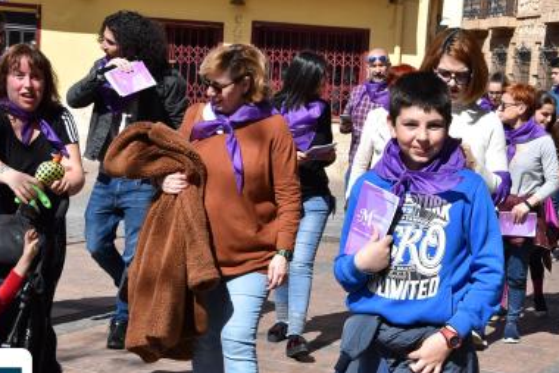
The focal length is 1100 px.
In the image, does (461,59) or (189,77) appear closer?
(461,59)

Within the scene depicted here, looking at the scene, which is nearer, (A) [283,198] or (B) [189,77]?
(A) [283,198]

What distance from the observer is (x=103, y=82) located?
662 centimetres

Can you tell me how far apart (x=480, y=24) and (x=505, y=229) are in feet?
101

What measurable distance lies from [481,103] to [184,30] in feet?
43.6

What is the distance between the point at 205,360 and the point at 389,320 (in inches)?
56.5

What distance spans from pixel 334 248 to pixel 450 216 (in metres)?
7.83

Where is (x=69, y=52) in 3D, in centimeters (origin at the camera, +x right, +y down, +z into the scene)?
(-352, -226, 1867)

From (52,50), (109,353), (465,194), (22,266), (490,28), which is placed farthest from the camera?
(490,28)

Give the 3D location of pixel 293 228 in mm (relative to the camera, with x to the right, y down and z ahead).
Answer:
(62, 185, 4837)

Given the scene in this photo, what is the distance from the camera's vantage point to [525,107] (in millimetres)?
7772

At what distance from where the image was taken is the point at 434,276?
3564 mm

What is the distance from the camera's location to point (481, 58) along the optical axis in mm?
5180

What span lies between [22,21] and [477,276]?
53.2 feet

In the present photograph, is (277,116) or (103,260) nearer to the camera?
(277,116)

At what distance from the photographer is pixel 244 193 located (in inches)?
187

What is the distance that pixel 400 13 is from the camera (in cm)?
1861

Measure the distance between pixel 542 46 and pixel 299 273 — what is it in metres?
26.5

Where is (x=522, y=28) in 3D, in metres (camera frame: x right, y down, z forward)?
(7.56, -4.91, 33.78)

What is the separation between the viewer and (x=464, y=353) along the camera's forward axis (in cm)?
357

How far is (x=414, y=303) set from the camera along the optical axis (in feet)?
11.7

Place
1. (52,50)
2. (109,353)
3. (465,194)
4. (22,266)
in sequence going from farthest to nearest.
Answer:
(52,50) → (109,353) → (22,266) → (465,194)

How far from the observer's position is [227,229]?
15.5 ft
